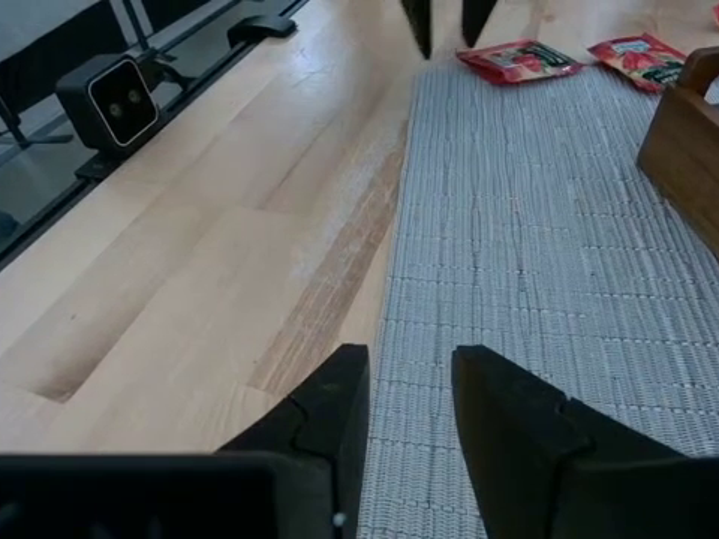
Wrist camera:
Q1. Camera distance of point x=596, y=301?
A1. 21.5 cm

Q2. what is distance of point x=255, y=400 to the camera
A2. 19.4 cm

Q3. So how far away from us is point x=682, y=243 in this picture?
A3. 23.5 cm

